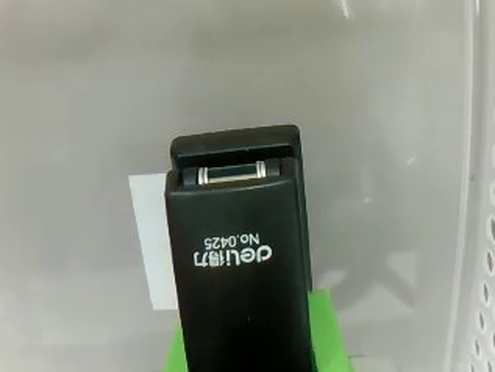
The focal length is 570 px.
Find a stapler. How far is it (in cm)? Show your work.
Pixel: (242, 355)
Edge pixels: (183, 335), (309, 324)
Size in the image = sqrt((309 - 183)^2 + (335 - 324)^2) = 126 px
Physical size ≈ 2.6 cm
Depth = focal length * physical size / size in the image = 570 * 2.6 / 126 = 11.8 cm
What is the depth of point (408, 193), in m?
0.17
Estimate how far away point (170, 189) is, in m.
0.11
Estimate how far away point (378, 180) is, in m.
0.17
